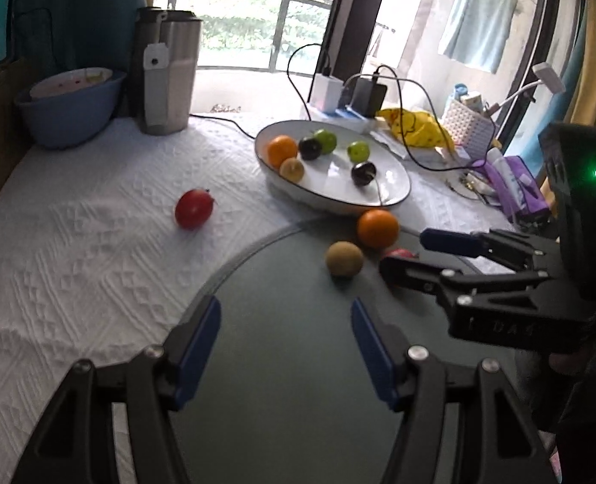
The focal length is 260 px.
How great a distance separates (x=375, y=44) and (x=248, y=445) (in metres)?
2.52

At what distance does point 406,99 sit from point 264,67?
1268mm

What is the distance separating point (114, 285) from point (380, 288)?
0.19 m

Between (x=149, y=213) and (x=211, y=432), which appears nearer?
(x=211, y=432)

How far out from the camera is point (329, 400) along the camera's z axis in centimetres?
12.9

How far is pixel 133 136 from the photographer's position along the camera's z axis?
267mm

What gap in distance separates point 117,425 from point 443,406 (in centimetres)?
14.7

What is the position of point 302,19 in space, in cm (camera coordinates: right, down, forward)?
(6.2, -158.2, 137.0)

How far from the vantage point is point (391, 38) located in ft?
5.31

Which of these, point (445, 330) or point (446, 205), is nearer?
point (445, 330)

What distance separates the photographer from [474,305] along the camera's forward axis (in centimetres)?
9.4

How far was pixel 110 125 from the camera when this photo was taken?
274 millimetres

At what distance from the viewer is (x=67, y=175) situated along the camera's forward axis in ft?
0.63

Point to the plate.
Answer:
(397, 192)

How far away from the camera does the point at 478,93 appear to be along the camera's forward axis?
0.37m

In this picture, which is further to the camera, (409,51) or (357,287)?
(409,51)

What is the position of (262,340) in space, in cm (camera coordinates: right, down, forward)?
(-2.0, 5.9, 14.7)

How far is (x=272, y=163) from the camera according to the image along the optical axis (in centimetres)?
25.9
